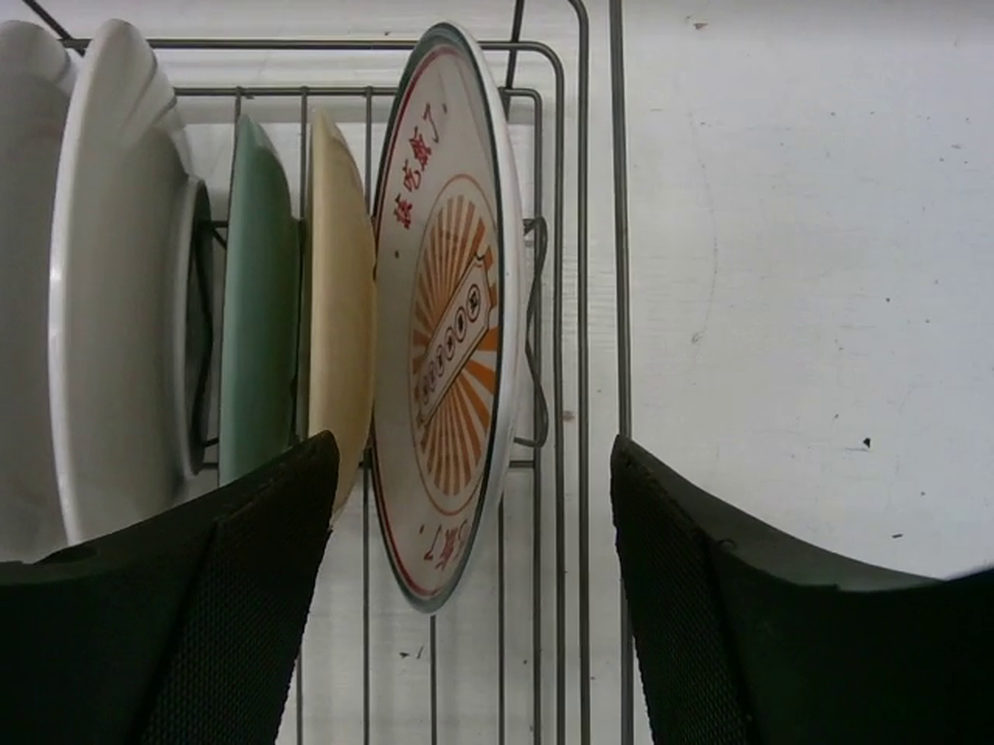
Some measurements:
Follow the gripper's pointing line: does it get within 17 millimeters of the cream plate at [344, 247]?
nope

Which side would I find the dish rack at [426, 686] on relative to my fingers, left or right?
left

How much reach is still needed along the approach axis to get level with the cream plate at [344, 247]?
51 millimeters

